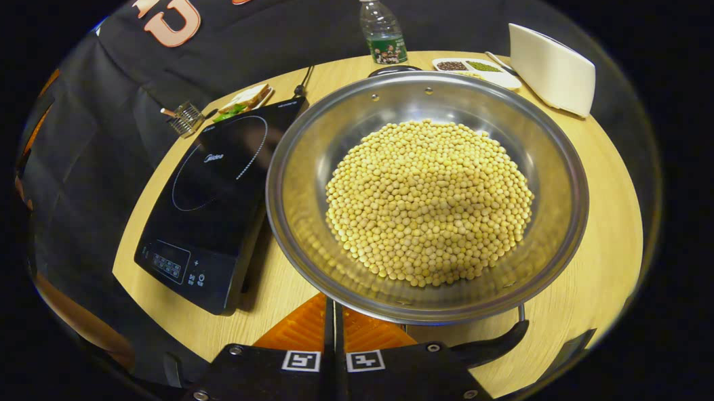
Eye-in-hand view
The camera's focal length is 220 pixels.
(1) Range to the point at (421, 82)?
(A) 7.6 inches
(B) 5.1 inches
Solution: (A)
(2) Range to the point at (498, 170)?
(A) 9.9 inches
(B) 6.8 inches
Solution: (B)
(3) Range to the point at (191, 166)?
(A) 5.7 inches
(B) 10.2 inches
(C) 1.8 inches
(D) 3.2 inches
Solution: (B)
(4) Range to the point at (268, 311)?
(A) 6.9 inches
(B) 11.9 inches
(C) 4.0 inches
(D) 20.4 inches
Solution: (A)
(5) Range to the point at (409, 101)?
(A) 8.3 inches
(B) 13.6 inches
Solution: (A)
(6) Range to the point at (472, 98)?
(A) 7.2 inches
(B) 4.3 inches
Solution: (A)
